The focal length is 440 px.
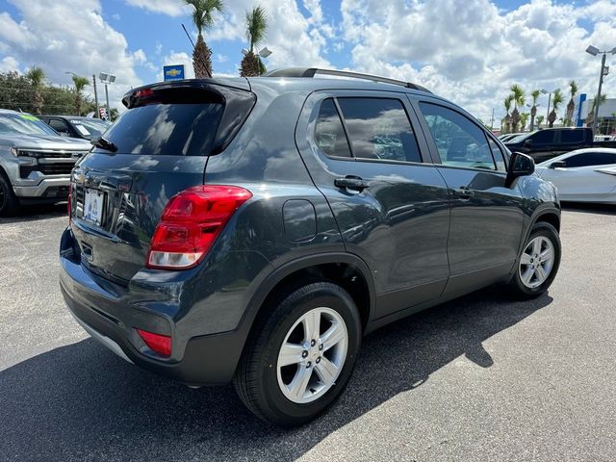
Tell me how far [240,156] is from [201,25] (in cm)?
1808

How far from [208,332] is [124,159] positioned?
1.00 metres

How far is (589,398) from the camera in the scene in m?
2.62

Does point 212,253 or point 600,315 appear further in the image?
point 600,315

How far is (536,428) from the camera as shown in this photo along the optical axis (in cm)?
234

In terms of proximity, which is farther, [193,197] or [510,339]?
[510,339]

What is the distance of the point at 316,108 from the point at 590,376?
8.01 feet

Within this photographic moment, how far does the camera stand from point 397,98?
294 cm

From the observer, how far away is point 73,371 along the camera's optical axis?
2.88 meters

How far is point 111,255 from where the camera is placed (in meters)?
2.21

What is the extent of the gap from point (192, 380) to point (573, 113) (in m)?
61.0

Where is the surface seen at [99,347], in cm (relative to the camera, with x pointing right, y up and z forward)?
(-150, -84, 318)

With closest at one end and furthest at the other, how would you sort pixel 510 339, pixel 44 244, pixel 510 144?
pixel 510 339 → pixel 44 244 → pixel 510 144

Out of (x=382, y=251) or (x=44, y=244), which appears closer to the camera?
(x=382, y=251)

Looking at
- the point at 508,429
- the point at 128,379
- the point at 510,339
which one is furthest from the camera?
the point at 510,339

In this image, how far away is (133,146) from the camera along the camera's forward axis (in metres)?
2.32

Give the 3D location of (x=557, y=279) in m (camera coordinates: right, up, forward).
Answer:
(2.77, -0.54, 4.92)

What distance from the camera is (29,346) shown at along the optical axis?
10.6 ft

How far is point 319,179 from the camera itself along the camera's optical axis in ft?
7.50

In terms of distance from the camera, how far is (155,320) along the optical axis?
6.33 ft

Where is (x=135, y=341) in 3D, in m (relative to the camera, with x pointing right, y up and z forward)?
(-0.79, -0.51, 2.04)

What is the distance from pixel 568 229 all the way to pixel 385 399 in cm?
673

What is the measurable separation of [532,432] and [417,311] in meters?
0.98
